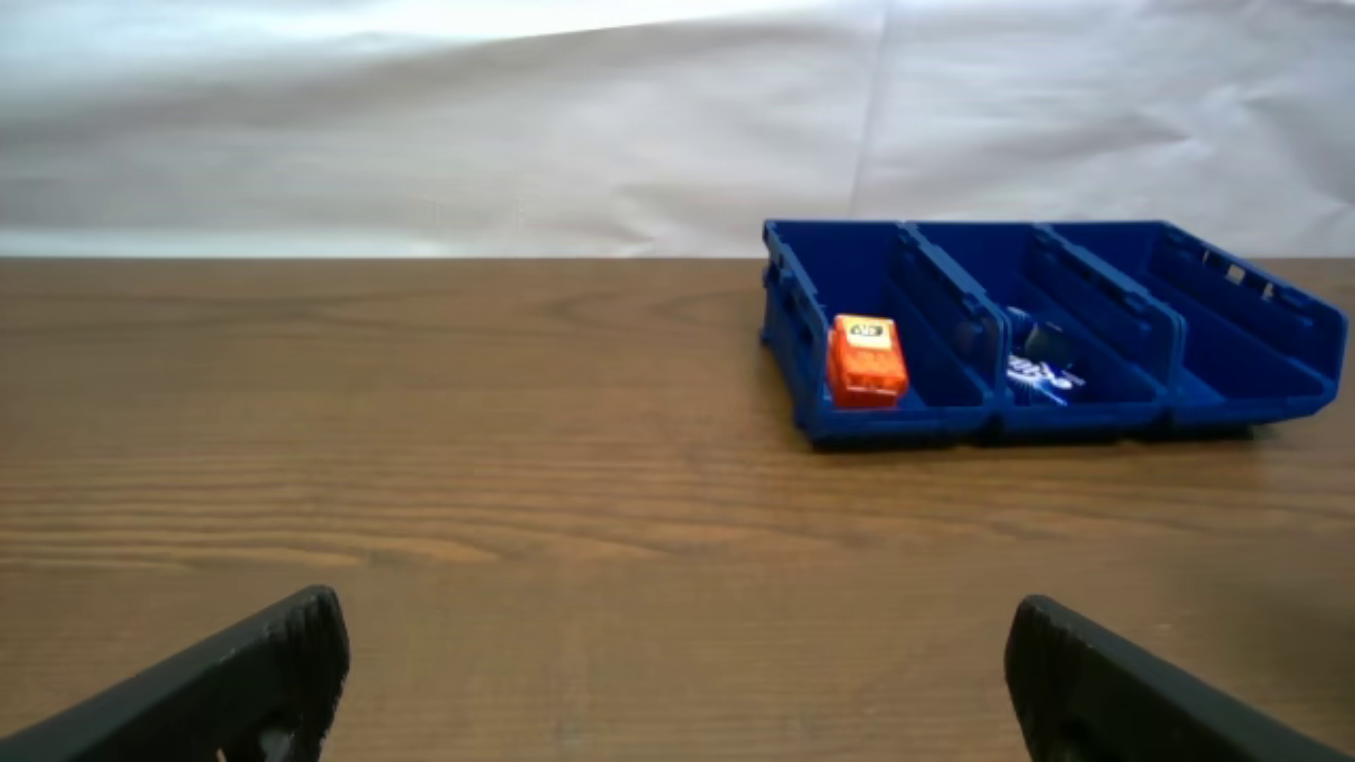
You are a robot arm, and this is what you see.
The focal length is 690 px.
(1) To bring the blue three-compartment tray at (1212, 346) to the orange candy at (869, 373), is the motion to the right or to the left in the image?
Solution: left
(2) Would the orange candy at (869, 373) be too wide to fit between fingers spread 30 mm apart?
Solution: yes
